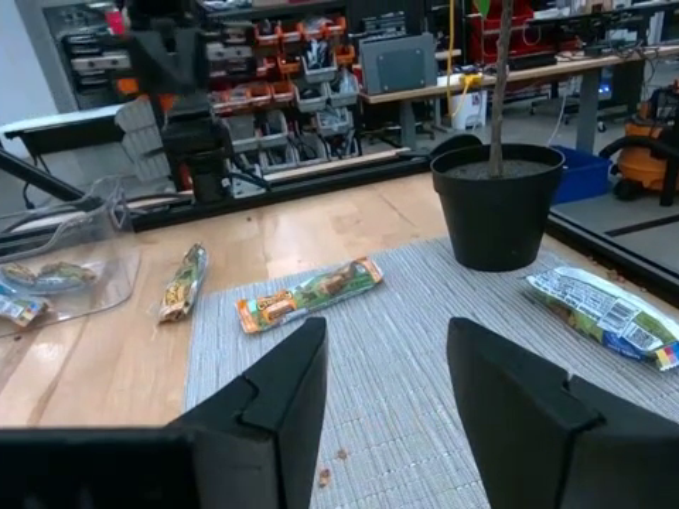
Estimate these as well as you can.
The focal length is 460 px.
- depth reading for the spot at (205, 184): 27.4 inches
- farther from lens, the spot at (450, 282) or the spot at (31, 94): The spot at (31, 94)
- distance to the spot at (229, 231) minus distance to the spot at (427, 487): 15.5 inches
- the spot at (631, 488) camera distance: 1.9 inches
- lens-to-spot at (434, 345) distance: 13.9 inches
